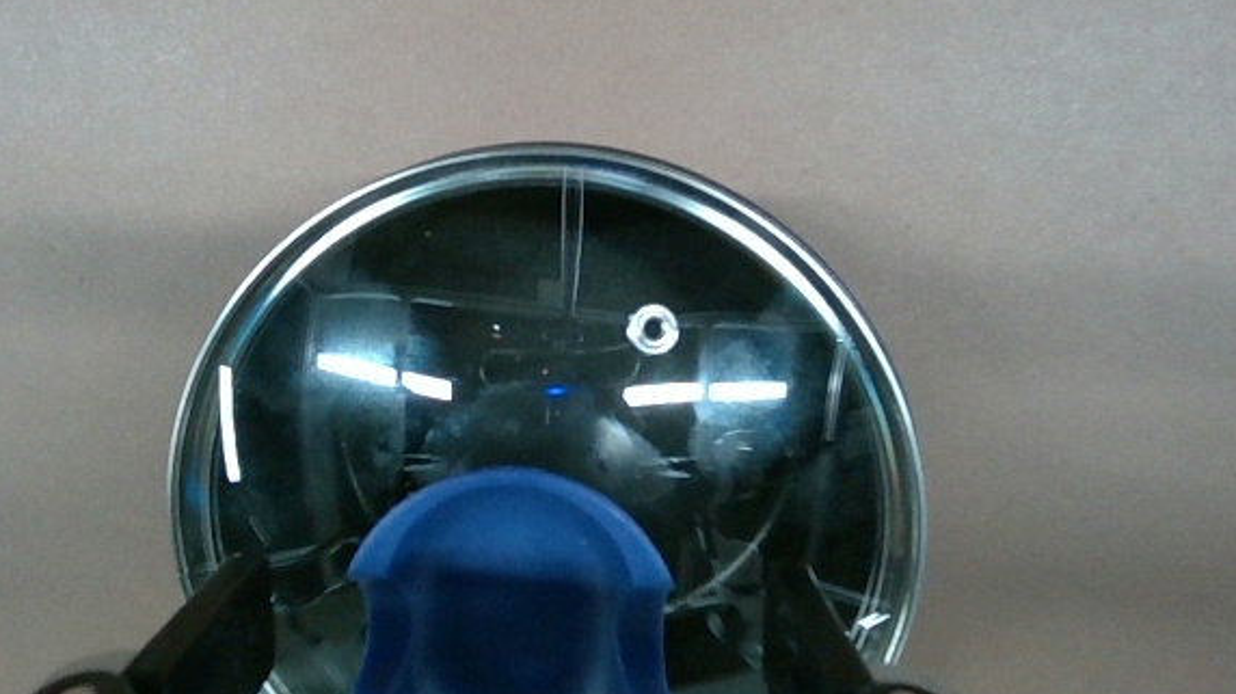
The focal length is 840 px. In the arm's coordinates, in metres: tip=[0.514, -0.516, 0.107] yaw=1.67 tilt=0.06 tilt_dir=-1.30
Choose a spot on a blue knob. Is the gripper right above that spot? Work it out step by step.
Blue knob: pixel (511, 625)
Spot straight below the gripper: (520, 611)
Error right in the image ≈ 0.000 m
Error up in the image ≈ 0.005 m
Image right, in the arm's axes = (cos(yaw), sin(yaw)) = (cos(1.67), sin(1.67)) = (-0.099, 0.995)
Image up, in the arm's axes = (-sin(yaw), cos(yaw)) = (-0.995, -0.099)
Move = error right · image right + error up · image up = 0.000 · (-0.099, 0.995) + 0.005 · (-0.995, -0.099) = (-0.005, 0.000) m
New position = tip + move = (0.514, -0.516) + (-0.005, 0.000) = (0.509, -0.516) m
Length of the move = √((-0.005)² + 0.000²) = 0.005 m
Lined up (within 0.02 m)? 0.005 < 0.02, so yes
